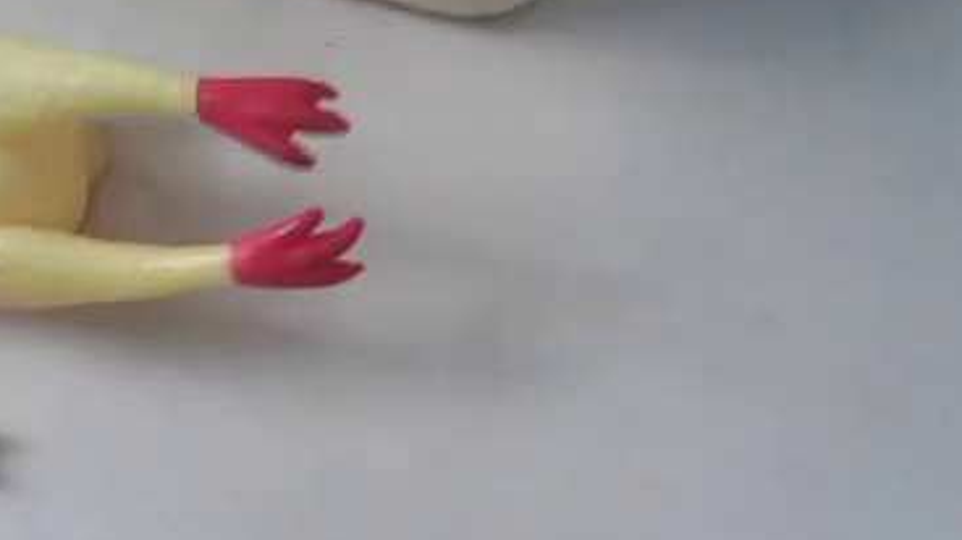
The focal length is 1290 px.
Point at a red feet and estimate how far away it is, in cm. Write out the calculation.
Location: (289, 255)
Edges: (231, 247), (352, 247)
Span in pixels = 352 − 231 = 121 px
True span ≈ 3.7 cm
Depth = focal length × true span / span in pixels = 1290 × 3.7 / 121 = 39.4 cm
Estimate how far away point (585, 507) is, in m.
0.43
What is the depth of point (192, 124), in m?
0.48
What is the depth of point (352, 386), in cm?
44.6
